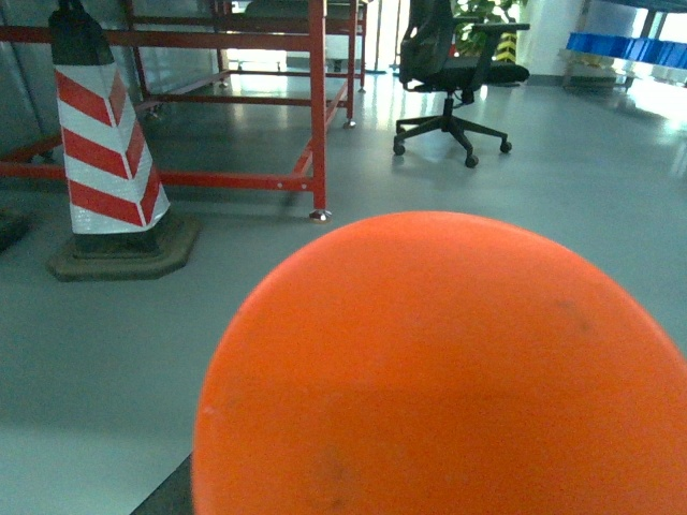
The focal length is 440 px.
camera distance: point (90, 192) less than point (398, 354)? no
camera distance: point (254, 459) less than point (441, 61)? yes
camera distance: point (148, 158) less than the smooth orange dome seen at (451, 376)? no
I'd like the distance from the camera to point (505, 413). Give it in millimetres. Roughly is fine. approx. 64 millimeters
